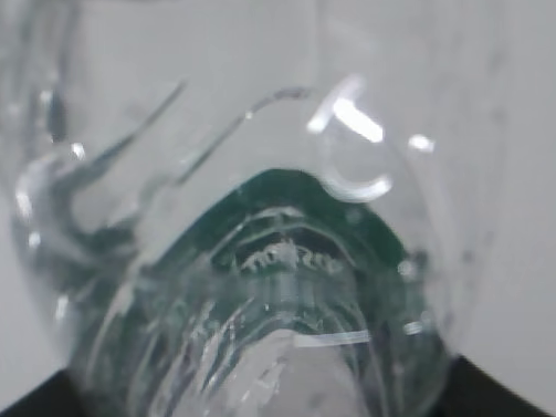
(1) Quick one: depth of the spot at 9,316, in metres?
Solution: roughly 0.348 metres
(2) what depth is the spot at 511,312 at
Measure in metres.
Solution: roughly 0.326 metres
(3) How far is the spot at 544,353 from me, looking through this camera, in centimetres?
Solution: roughly 32.3 centimetres
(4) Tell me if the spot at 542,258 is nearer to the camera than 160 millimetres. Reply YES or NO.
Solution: NO
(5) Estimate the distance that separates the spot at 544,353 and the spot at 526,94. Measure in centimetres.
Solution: roughly 15.7 centimetres
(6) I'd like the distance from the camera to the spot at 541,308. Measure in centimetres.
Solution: roughly 32.7 centimetres
